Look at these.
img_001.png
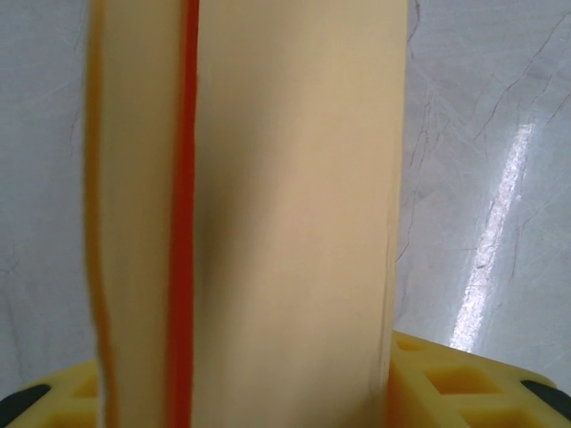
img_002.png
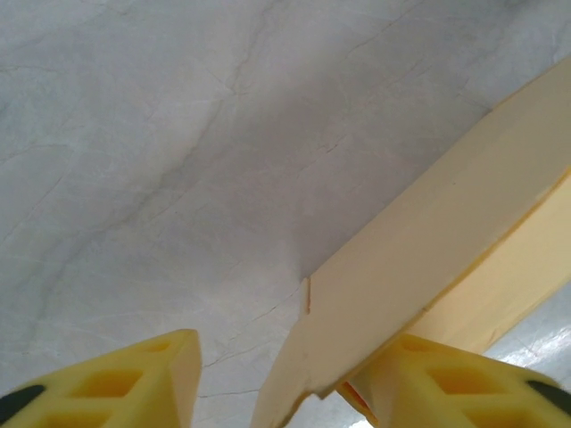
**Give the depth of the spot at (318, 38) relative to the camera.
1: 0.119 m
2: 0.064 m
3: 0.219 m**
3

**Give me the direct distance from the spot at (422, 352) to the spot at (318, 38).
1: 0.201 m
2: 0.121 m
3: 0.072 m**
1

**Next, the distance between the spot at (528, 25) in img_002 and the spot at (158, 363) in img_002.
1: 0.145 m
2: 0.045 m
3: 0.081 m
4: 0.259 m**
4

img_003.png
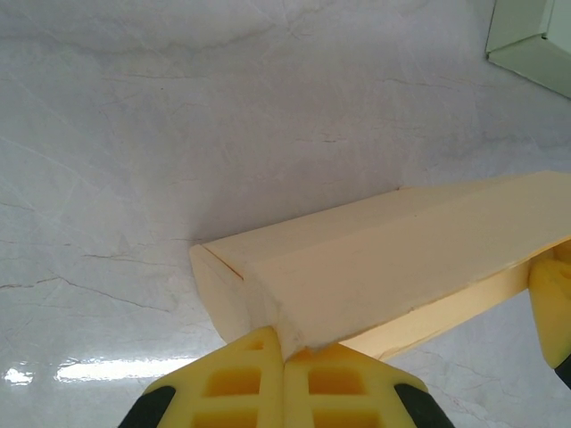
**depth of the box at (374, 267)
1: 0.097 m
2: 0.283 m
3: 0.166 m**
1

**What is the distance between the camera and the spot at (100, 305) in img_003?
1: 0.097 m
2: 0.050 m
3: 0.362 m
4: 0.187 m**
4

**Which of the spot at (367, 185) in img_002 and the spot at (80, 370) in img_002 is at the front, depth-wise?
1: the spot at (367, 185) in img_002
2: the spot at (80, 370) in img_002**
2

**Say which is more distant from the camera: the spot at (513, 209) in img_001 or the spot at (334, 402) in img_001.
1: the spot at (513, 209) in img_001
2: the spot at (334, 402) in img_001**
1

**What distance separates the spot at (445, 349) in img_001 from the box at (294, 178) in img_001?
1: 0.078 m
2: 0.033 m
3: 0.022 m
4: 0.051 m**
4

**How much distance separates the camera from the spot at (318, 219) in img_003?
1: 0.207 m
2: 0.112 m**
1

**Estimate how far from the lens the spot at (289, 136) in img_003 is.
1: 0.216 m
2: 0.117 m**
1

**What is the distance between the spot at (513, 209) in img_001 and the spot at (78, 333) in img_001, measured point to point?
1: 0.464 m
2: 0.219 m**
2

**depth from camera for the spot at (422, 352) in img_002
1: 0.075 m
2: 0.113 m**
1

